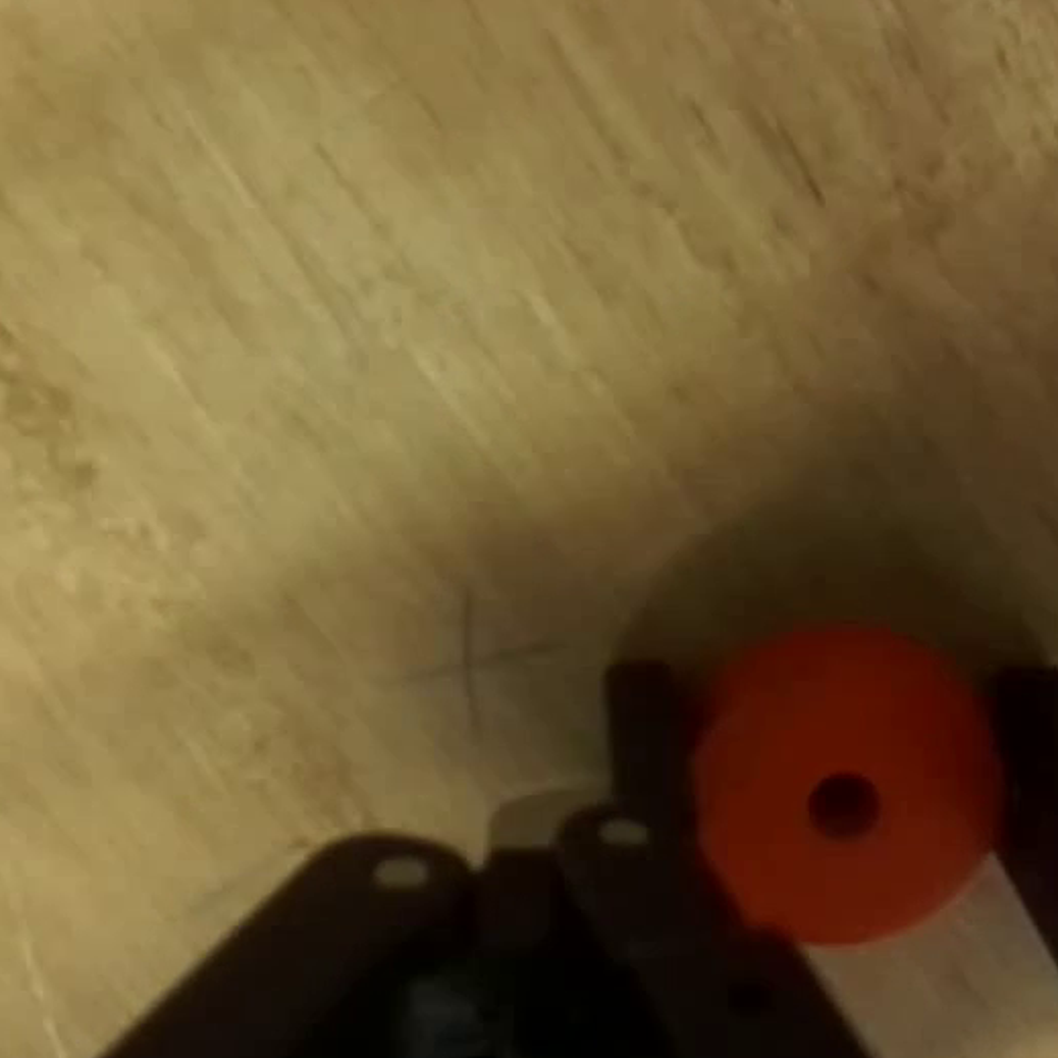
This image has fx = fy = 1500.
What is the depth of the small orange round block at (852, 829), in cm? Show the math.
Actual span ≈ 3.4 cm
Edges: (833, 626), (864, 943)
Span in pixels = √((864 - 833)² + (943 - 626)²) = 319 px
Distance = focal length × actual span / span in pixels = 1500 × 3.4 / 319 = 16.0 cm
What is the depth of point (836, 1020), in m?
0.095
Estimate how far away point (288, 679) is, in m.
0.168
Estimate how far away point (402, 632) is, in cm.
16.6
